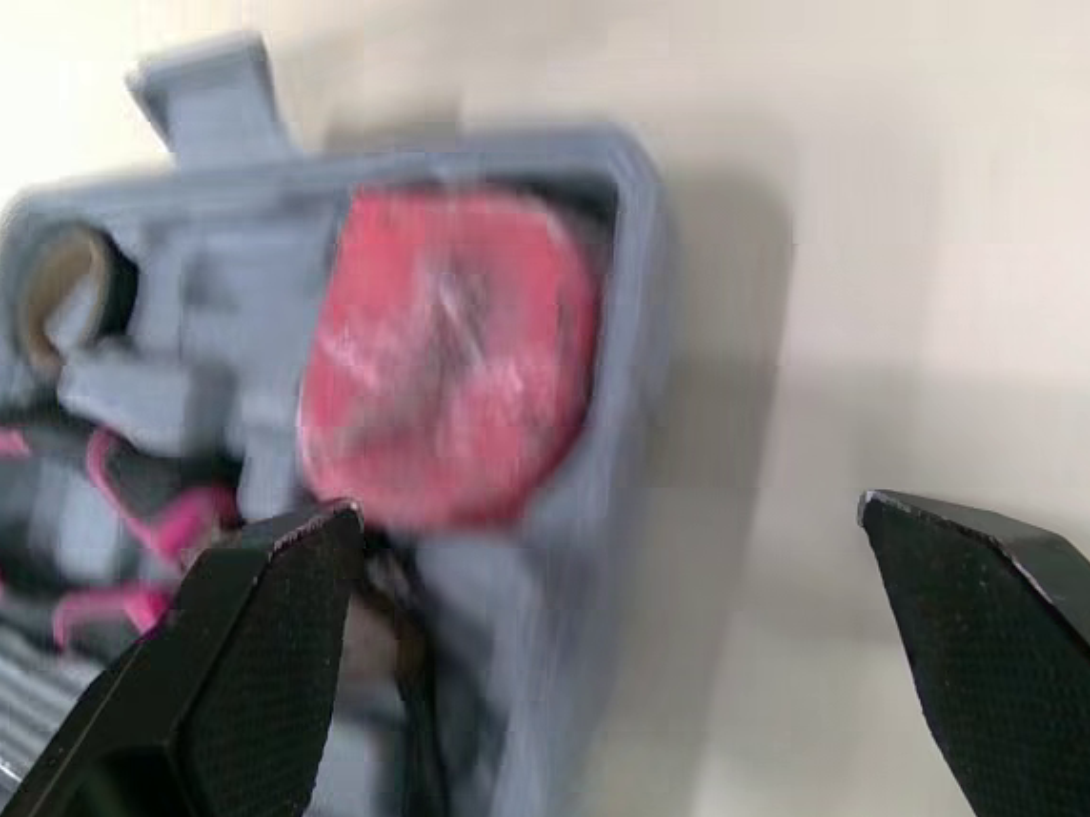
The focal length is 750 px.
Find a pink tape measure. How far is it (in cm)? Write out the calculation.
Location: (444, 362)
Opposite edges: (420, 532), (482, 191)
Size in pixels = √((482 - 420)² + (532 - 191)²) = 347 px
Real size ≈ 5.7 cm
Depth = focal length · real size / size in pixels = 750 · 5.7 / 347 = 12.3 cm
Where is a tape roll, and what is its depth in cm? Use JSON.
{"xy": [67, 288], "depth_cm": 20.9}
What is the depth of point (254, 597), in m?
0.069
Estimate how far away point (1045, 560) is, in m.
0.071
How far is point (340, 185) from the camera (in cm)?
14.8
